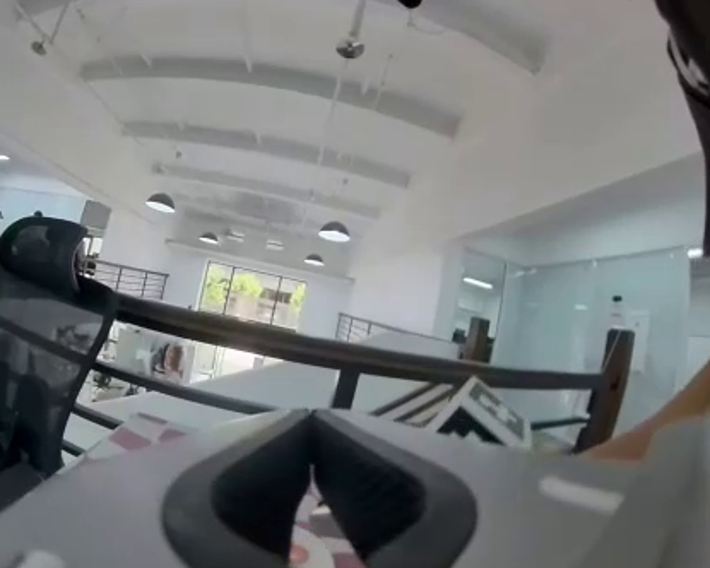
What's the camera's distance to pixel 178,247 (feet)?
=> 15.9 ft
How far does pixel 529,269 sit from pixel 418,163 (feet)?
=> 8.2 ft
Which sits closer to the camera, pixel 485,313 or pixel 259,132, in this frame?
=> pixel 259,132
